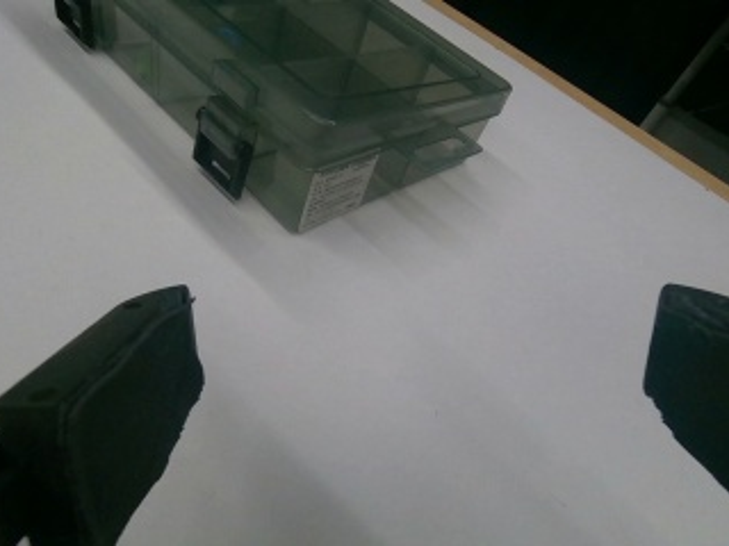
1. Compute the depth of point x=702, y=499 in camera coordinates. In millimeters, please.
166 mm.
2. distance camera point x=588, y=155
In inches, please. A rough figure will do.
13 in.
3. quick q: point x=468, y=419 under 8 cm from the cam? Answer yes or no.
No.
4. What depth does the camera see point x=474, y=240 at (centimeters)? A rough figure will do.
23 cm.
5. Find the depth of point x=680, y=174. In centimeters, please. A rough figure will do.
35 cm.
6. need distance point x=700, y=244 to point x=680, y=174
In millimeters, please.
89 mm.
